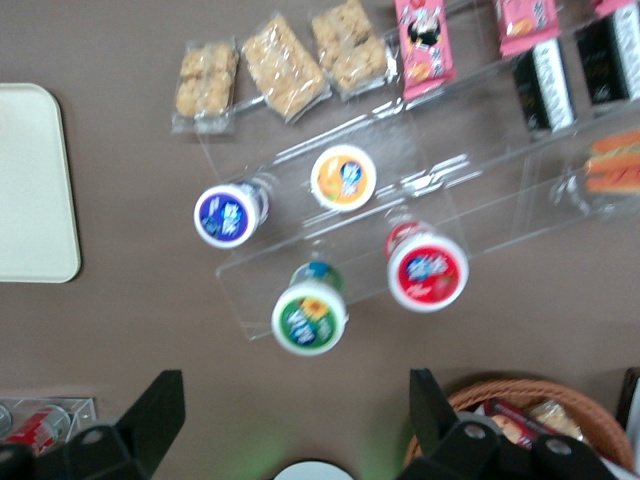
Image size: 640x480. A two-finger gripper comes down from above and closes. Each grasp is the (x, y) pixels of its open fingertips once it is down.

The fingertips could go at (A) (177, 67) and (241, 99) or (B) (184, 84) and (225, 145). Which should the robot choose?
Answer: A

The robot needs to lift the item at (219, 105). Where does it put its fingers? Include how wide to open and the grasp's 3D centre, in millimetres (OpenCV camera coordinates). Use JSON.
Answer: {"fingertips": [[174, 85], [242, 90]], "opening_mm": 84, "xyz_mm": [-141, -186, 466]}

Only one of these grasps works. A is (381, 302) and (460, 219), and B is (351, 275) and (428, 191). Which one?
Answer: A

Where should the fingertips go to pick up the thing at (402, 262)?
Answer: [[378, 289], [463, 236]]

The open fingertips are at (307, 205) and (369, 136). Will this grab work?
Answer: Yes

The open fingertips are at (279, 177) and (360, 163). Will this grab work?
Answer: No

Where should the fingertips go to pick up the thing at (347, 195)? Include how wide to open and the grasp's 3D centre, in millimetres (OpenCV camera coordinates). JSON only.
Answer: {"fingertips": [[301, 178], [387, 174]], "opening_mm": 79, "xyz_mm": [18, -60, 357]}

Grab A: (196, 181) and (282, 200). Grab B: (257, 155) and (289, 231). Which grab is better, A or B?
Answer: A

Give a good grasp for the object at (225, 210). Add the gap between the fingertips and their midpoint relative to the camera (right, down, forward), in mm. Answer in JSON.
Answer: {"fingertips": [[216, 175], [252, 248]], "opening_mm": 77, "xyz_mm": [-86, -27, 370]}

